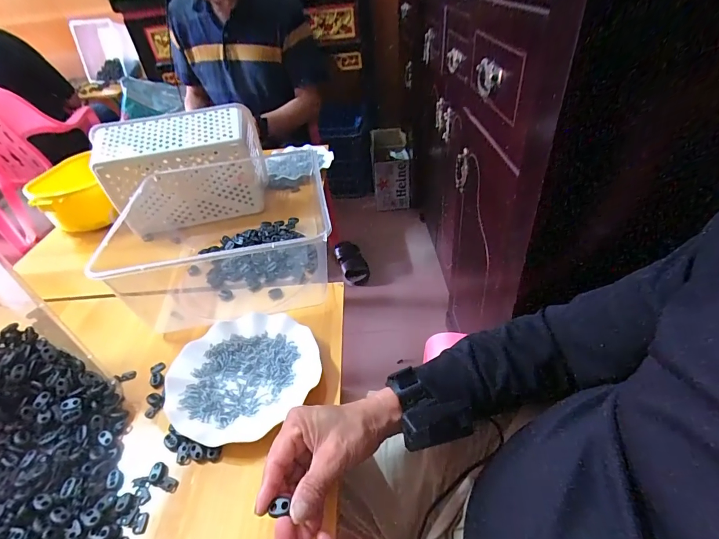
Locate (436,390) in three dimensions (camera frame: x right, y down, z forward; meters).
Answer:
(0.080, 0.126, 0.385)

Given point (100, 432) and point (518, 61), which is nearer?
point (100, 432)

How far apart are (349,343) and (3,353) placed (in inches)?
31.52

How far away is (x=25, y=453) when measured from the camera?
0.403 meters

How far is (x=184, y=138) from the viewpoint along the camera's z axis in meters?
0.677

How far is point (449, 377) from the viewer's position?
393 millimetres

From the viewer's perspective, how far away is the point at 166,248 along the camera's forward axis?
0.742 m

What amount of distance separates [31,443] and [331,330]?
1.187 ft

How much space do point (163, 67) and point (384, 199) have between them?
1027 millimetres

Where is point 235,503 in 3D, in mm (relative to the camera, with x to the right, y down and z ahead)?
(-123, 232, 365)

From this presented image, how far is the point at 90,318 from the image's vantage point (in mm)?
723

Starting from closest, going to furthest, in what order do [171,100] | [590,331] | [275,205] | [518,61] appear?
[590,331]
[518,61]
[275,205]
[171,100]

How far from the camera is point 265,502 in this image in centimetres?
31.0

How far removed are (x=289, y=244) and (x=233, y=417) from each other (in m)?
0.210

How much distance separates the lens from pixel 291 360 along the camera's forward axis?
478mm

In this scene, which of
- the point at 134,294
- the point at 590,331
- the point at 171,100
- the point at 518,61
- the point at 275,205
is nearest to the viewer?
the point at 590,331

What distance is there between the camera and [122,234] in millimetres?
777

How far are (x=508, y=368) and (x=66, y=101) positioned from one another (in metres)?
1.990

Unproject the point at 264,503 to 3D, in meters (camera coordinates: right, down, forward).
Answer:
(-0.080, 0.196, 0.310)

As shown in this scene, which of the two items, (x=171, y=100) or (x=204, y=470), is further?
(x=171, y=100)

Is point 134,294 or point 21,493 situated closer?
point 21,493

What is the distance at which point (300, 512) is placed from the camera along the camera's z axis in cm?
30.5

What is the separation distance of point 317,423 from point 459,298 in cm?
76.7
